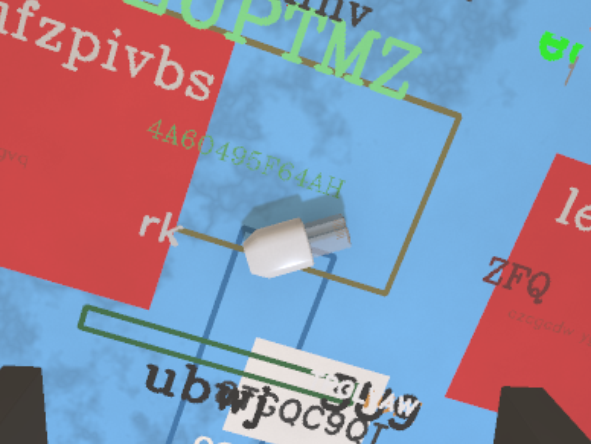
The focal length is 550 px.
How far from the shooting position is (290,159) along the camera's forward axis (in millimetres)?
205

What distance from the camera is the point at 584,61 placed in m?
0.21

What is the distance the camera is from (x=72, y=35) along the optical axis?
0.602 feet

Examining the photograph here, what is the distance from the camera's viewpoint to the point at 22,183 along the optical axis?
0.20m

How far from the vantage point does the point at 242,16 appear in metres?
0.19

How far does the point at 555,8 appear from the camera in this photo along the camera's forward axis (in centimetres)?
20.2

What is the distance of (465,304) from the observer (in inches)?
9.04
